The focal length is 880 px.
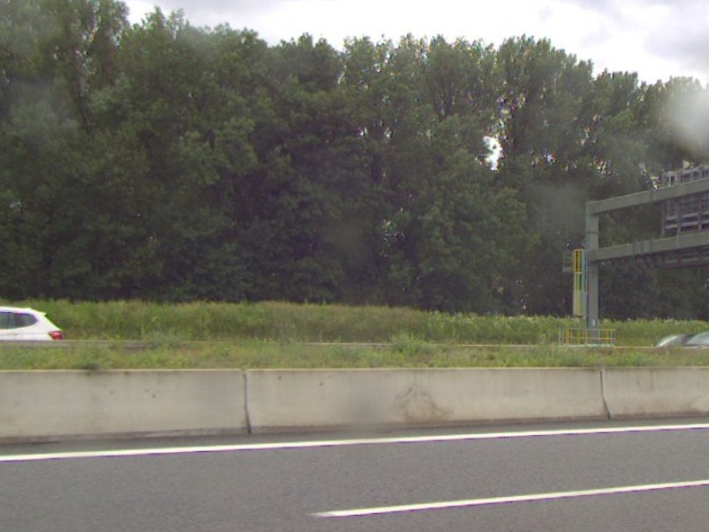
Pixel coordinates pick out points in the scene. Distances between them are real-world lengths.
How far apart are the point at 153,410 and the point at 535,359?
6.21 meters

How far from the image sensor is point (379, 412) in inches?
484

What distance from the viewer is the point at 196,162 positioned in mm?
72509

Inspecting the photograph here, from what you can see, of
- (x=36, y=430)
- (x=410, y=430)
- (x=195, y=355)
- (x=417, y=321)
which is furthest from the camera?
(x=417, y=321)

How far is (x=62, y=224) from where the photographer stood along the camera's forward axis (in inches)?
2810

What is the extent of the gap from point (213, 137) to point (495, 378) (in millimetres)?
62157

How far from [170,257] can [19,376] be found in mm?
62795

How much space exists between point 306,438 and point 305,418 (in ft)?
4.32

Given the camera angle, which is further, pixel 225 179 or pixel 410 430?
pixel 225 179

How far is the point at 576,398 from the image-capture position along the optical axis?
13.9 meters

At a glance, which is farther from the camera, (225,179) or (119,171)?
(225,179)

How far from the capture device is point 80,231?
227ft

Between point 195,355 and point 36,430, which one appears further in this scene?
point 195,355

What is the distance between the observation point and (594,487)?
7.67 meters

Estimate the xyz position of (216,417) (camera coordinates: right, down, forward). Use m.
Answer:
(-1.76, 1.87, 11.32)

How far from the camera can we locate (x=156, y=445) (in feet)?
32.0

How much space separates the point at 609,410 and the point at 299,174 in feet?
217

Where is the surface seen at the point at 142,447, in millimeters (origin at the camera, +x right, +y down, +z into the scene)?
(-2274, 1892, 9538)

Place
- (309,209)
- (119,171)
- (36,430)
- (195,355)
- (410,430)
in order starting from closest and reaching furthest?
(36,430) → (410,430) → (195,355) → (119,171) → (309,209)

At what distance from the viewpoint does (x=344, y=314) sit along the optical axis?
55140 millimetres

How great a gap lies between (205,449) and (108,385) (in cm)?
200

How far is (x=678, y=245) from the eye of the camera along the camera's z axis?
50579mm

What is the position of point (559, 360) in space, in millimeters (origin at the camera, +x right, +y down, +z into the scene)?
(3266, 1459, 13892)
